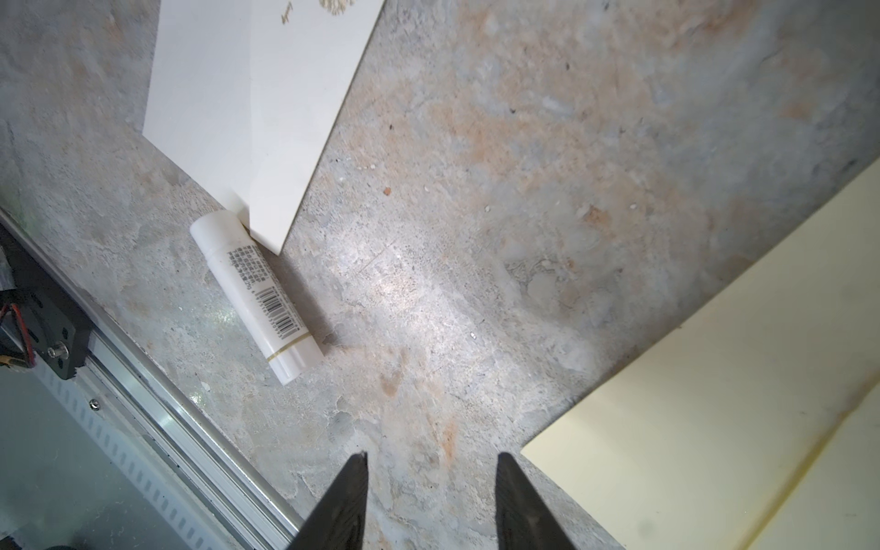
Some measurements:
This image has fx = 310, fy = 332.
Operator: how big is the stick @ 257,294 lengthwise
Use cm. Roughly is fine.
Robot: 9
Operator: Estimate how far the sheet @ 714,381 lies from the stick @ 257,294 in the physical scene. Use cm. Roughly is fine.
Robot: 20
